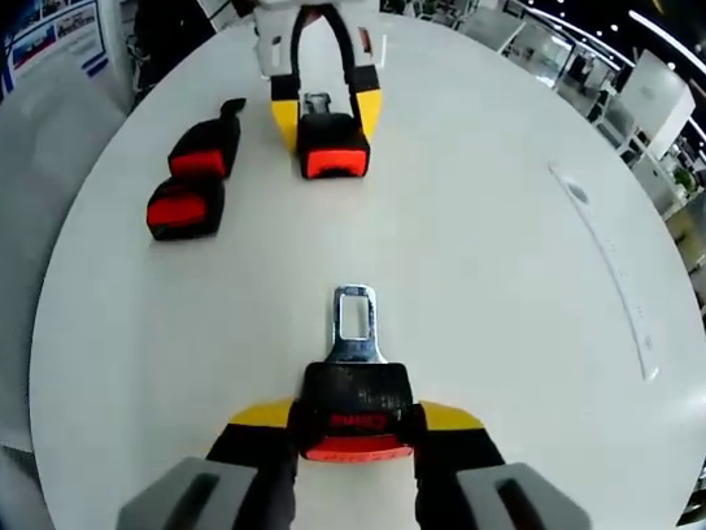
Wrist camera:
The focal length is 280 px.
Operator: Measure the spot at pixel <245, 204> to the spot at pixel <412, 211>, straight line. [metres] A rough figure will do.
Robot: 0.12 m
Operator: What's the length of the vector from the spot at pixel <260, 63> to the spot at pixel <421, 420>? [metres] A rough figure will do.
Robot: 0.24 m
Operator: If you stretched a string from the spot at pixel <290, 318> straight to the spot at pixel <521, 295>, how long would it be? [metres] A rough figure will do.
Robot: 0.16 m
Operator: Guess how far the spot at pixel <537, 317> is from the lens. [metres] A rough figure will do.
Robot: 0.17 m
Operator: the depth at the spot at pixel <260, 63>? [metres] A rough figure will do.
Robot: 0.16 m
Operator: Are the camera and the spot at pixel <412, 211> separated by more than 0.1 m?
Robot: yep
